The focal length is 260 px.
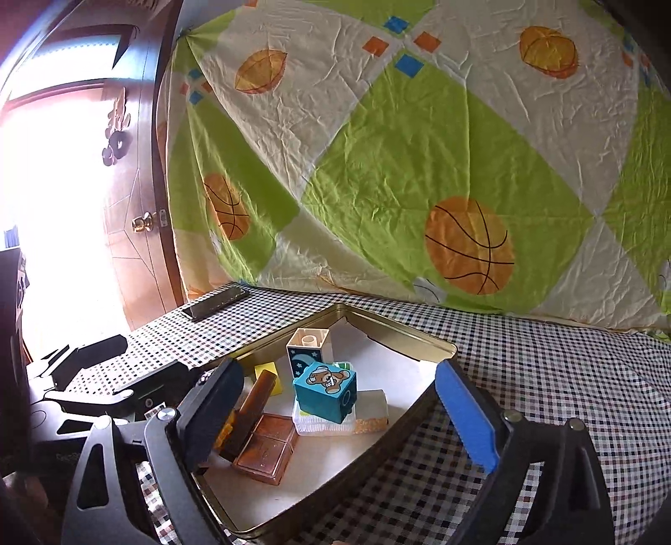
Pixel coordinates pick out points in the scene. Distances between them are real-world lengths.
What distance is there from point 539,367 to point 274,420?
13.57 inches

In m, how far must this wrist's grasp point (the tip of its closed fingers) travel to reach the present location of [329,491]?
0.101

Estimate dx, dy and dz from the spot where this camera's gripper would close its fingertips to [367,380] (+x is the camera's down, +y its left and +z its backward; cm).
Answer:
(7.3, -3.3, -16.3)

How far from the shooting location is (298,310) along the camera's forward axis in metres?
0.492

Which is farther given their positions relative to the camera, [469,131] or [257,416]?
[469,131]

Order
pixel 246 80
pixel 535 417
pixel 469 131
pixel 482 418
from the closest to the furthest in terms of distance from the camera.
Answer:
pixel 482 418 < pixel 535 417 < pixel 469 131 < pixel 246 80

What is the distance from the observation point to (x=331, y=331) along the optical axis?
1.235ft

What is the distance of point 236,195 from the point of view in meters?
0.516

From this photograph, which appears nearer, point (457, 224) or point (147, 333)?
point (457, 224)

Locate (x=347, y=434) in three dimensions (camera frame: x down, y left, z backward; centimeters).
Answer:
(13.0, -0.8, -20.5)

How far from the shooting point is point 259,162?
47.2cm

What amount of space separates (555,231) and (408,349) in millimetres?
302

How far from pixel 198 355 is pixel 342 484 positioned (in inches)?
12.19

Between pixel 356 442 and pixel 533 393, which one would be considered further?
pixel 533 393

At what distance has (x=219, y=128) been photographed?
0.466 meters

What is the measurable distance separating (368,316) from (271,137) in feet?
1.242

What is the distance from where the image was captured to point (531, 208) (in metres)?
0.297

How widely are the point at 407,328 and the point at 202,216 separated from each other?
1.866 ft

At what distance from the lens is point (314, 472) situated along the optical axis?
180mm

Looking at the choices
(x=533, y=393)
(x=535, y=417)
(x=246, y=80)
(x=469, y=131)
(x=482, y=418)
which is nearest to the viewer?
(x=482, y=418)

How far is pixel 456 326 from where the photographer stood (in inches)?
15.33

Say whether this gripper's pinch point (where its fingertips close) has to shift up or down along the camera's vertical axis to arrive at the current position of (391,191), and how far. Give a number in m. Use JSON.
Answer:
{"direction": "up", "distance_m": 0.190}

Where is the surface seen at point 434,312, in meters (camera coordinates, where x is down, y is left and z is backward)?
(0.044, -0.173, -0.440)

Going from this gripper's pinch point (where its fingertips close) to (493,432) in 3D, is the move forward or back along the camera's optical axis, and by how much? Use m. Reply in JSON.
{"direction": "back", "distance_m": 0.067}

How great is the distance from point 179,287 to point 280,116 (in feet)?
1.958

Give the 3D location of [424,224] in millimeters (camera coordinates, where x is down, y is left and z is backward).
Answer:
(-101, -135, -383)

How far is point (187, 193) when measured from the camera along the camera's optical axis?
570mm
